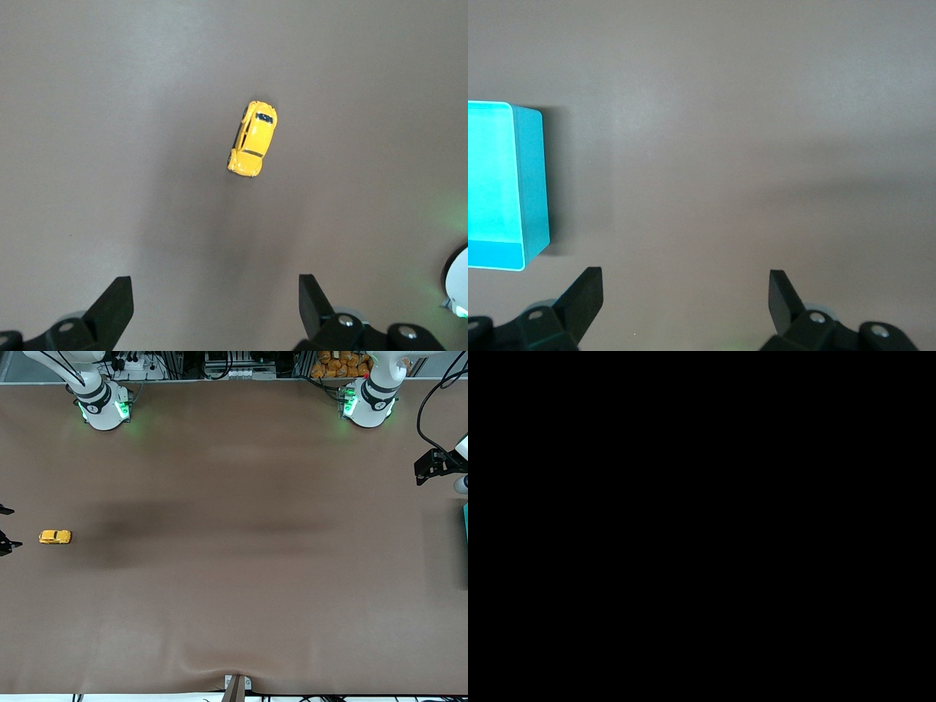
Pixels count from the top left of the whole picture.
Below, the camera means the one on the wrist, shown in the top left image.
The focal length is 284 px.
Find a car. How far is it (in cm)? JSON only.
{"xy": [252, 138], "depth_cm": 38.4}
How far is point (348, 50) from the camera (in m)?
0.408
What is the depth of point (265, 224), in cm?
45.6
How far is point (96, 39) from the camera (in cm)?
34.9
